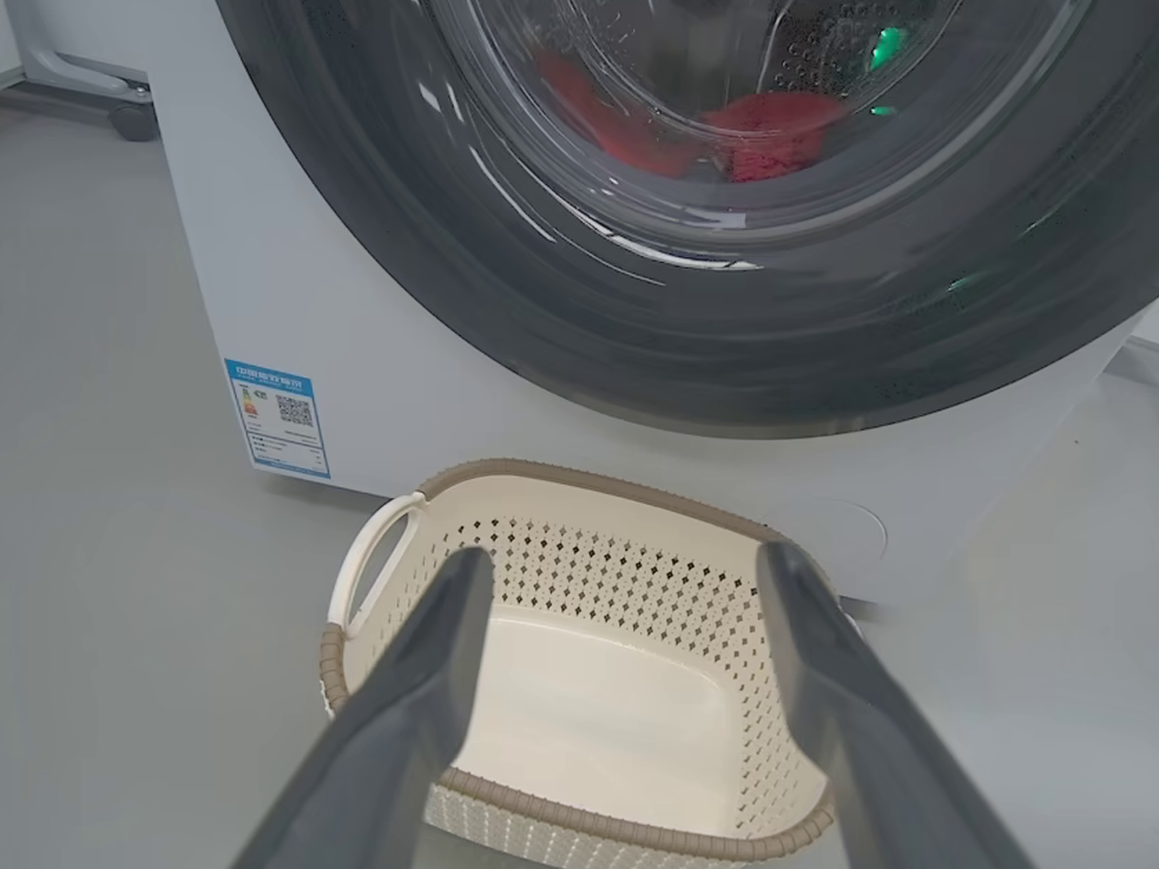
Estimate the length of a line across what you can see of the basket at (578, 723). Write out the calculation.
Actual span ≈ 21.3 cm
Endpoints: (547, 863), (632, 484)
Span in pixels = sqrt((632 - 547)^2 + (863 - 484)^2) = 388 px
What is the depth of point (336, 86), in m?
0.307
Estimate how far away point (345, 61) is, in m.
0.302
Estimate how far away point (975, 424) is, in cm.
41.3
